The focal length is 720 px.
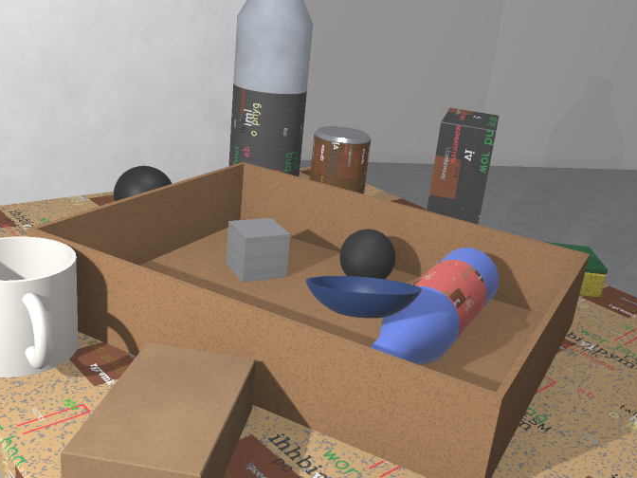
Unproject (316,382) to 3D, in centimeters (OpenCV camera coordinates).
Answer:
(-0.2, 9.8, 49.3)

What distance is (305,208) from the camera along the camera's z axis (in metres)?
0.81

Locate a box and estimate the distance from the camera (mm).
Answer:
[462, 164], 791 mm

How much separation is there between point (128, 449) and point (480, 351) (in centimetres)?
33.1

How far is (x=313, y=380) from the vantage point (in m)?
0.49

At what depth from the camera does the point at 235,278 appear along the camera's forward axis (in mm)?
719

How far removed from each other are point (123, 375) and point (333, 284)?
19.1 cm

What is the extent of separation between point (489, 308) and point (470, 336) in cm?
6.8

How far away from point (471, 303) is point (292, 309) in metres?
0.16

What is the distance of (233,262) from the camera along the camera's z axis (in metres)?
0.73

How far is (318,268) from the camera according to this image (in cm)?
76.0

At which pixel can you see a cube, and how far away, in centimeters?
[257, 249], 70.5 centimeters

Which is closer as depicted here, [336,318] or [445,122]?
[336,318]

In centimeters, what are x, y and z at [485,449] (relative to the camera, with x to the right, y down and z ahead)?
(10.3, 13.0, 44.1)

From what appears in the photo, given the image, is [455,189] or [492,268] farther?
[455,189]

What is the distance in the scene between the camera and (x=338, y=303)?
53.3cm

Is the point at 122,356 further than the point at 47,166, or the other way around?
the point at 47,166

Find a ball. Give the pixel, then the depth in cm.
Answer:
(368, 254), 70.1 cm

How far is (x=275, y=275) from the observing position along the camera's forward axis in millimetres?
726

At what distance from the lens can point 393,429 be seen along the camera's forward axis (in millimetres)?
472
